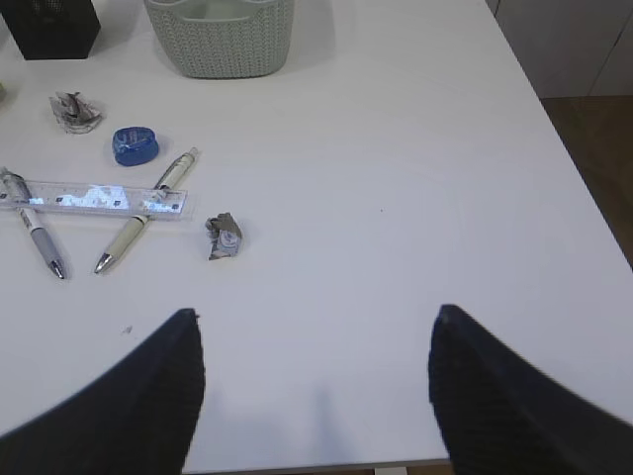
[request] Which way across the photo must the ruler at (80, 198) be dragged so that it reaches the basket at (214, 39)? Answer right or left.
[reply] right
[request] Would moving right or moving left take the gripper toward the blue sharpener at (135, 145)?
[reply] left
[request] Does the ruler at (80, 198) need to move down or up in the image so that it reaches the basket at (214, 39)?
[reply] up
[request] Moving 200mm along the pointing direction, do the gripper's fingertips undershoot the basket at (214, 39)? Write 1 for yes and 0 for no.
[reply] 1
